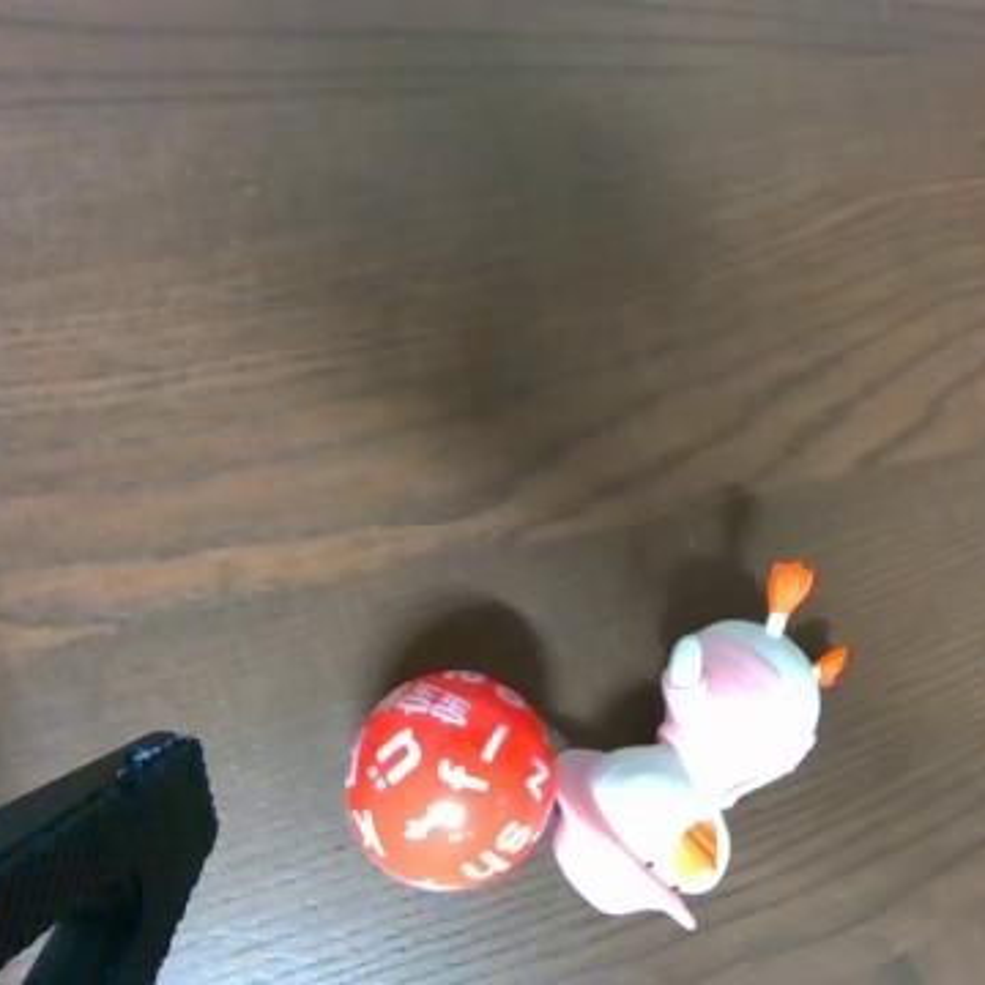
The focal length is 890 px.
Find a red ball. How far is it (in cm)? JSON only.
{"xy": [450, 783], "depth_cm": 24.6}
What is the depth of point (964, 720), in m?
0.355
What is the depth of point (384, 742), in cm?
25.3
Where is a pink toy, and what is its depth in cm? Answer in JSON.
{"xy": [644, 794], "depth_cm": 27.6}
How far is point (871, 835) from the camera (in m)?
0.336
